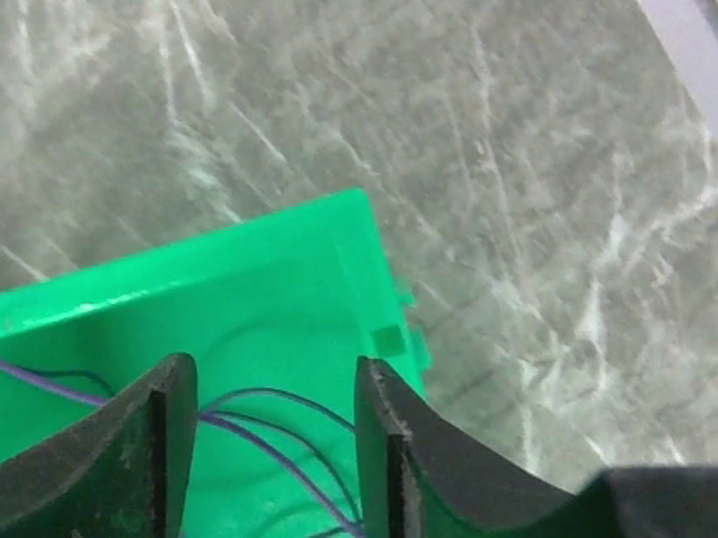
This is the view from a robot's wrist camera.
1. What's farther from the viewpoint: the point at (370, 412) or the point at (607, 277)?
The point at (607, 277)
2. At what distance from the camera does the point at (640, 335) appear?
9.7in
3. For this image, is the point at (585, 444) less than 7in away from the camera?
No
